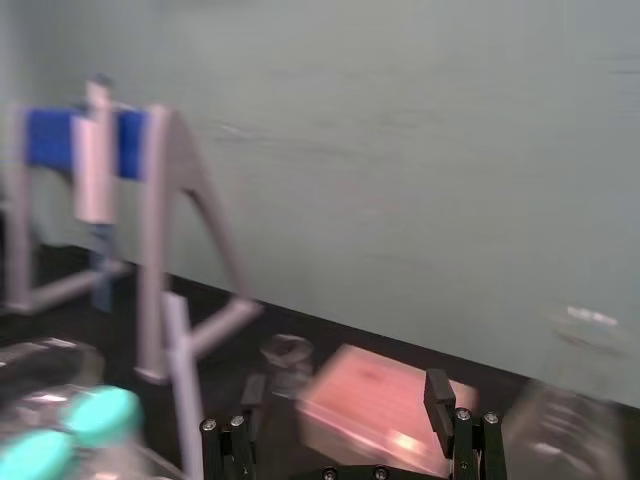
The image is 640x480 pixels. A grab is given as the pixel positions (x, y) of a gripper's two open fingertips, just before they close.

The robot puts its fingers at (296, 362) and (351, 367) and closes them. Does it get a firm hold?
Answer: No

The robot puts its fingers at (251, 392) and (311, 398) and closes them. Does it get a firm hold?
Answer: No

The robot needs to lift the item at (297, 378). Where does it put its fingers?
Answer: [[258, 376], [320, 368]]

